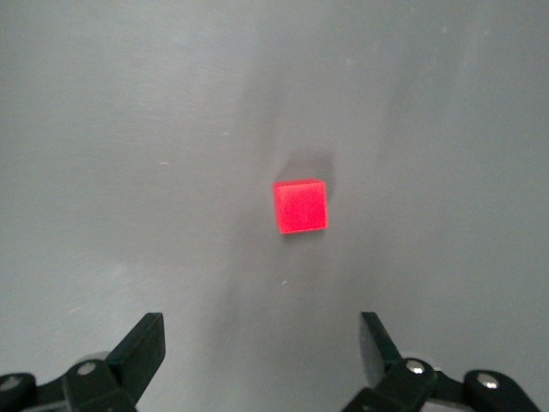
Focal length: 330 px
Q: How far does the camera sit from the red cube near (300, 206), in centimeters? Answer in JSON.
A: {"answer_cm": 23.9}
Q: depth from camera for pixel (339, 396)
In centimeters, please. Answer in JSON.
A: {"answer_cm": 30.3}
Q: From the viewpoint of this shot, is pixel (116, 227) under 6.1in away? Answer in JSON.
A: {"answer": false}
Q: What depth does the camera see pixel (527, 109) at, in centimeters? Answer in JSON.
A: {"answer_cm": 28.5}
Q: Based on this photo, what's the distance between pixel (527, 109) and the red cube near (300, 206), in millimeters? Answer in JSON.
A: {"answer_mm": 222}
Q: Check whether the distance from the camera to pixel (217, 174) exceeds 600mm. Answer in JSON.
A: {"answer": false}
